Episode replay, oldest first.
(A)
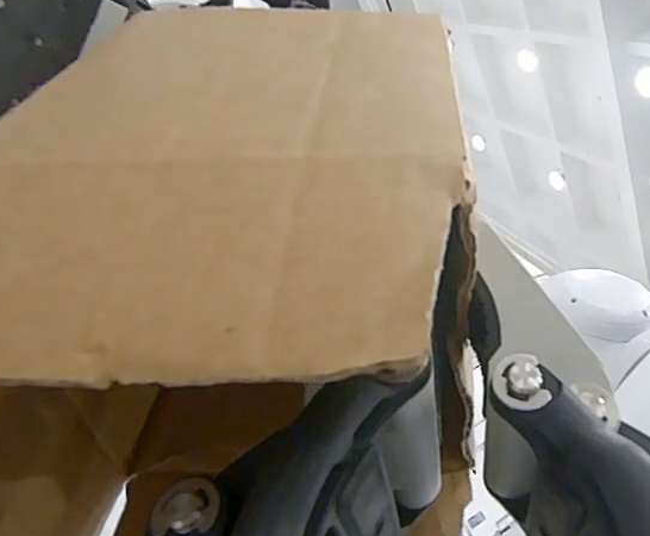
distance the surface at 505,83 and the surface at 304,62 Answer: 6951 millimetres
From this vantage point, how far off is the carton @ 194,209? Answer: 89 millimetres
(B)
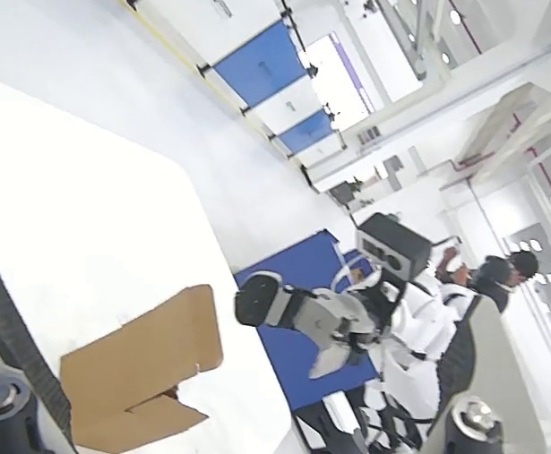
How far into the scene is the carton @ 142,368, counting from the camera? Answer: 335 millimetres
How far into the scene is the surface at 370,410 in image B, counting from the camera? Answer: 3323 millimetres
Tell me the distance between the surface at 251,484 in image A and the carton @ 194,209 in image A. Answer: 40 millimetres
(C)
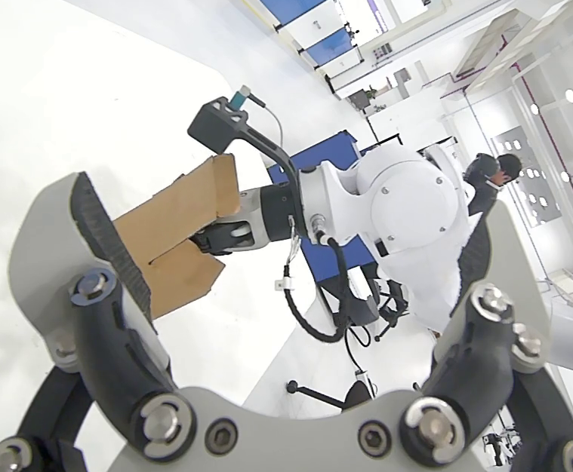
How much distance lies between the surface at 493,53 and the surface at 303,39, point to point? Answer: 4130 millimetres
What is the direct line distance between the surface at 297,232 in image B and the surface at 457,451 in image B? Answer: 5446 millimetres
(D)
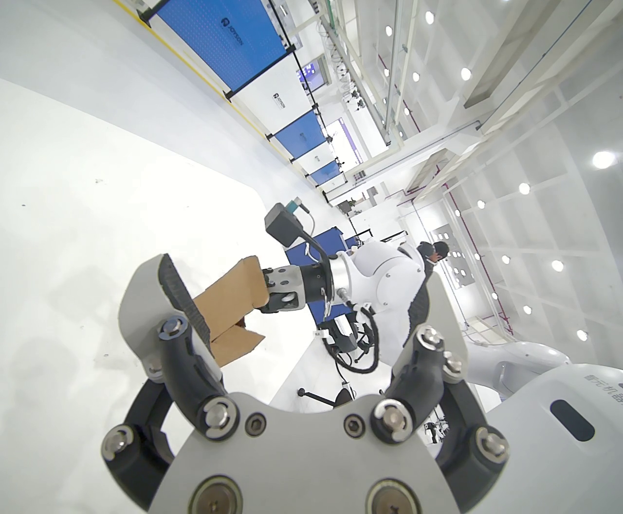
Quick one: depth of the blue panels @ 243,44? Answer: 2738 millimetres
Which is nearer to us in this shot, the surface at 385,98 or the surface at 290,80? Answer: the surface at 290,80
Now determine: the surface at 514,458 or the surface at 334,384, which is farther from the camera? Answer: the surface at 334,384
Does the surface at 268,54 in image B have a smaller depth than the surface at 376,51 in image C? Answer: yes
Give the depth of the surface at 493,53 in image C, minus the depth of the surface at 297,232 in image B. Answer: 1181 millimetres
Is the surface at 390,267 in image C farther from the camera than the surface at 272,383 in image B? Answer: no
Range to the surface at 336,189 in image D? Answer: 6973 millimetres
